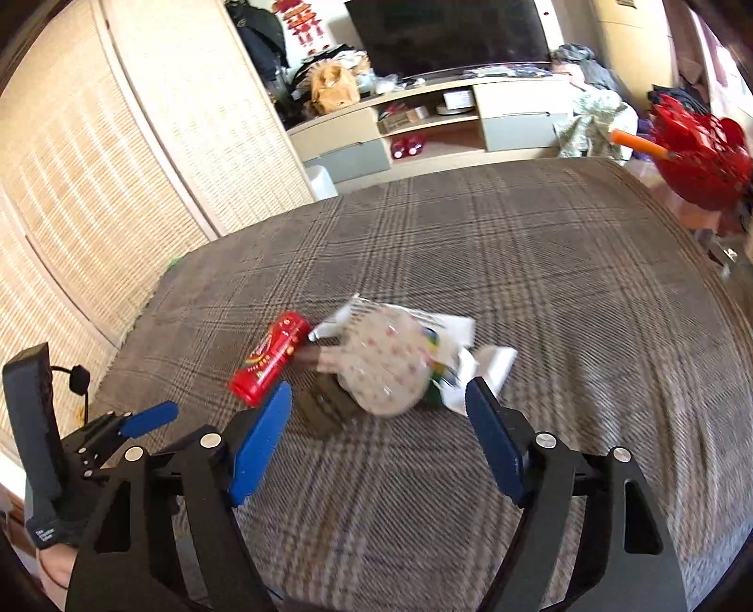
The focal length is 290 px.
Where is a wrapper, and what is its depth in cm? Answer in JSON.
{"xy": [385, 366], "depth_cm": 18.3}
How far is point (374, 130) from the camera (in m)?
1.25
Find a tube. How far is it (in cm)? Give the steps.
Pixel: (270, 358)
Opposite edges: (256, 347), (285, 367)
Apparent size = sqrt((285 - 256)^2 + (367 - 347)^2) = 35 px
Real size: about 3.0 cm
Distance = focal length * real size / apparent size = 290 * 3.0 / 35 = 24.9 cm
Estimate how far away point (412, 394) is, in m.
0.17
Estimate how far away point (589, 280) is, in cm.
20.0
